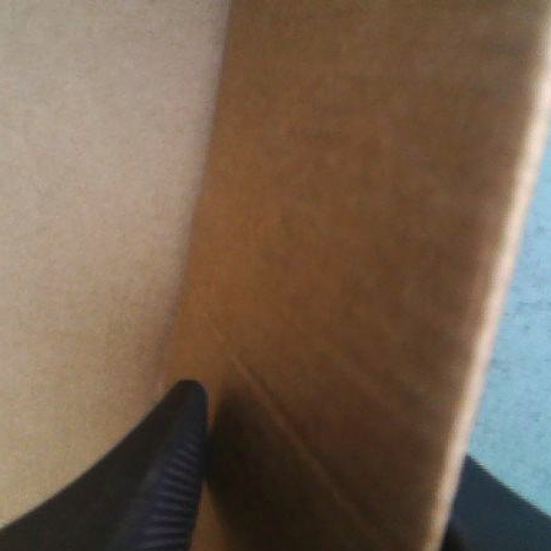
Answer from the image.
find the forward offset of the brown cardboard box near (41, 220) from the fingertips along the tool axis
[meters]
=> 0.059
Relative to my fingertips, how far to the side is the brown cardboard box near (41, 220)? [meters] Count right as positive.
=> -0.068
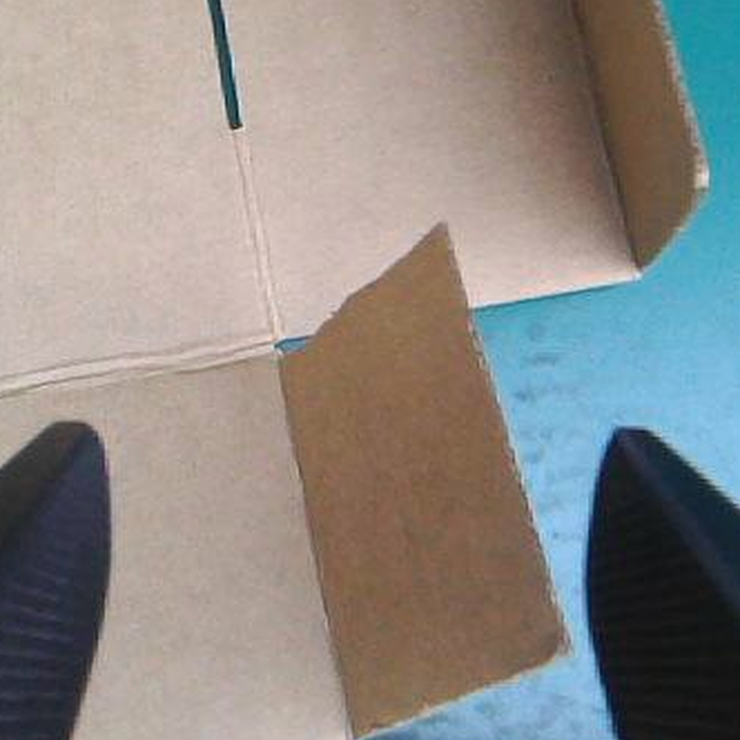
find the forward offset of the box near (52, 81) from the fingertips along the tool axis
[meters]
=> 0.190
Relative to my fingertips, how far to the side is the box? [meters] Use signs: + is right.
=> -0.080
